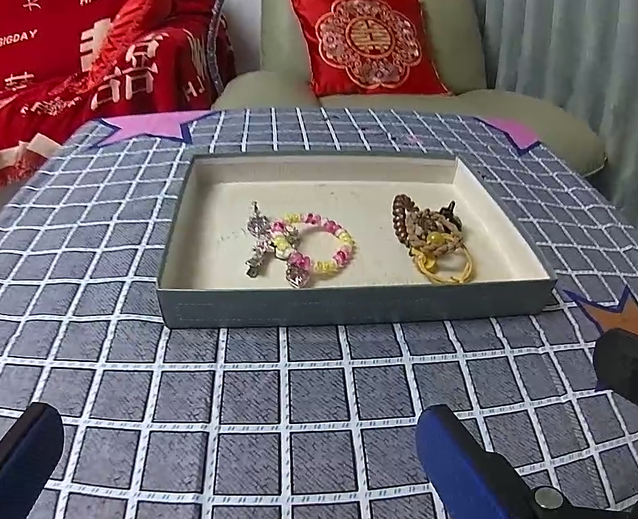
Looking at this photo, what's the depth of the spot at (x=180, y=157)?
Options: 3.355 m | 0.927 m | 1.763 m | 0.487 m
0.487 m
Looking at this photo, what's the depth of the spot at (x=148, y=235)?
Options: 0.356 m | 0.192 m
0.356 m
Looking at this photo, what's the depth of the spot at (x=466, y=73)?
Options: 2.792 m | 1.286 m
1.286 m
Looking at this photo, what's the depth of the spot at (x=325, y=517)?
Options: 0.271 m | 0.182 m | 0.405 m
0.182 m
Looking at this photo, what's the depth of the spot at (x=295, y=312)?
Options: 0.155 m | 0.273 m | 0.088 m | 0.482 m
0.273 m
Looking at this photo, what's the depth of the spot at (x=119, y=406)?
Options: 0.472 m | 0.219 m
0.219 m
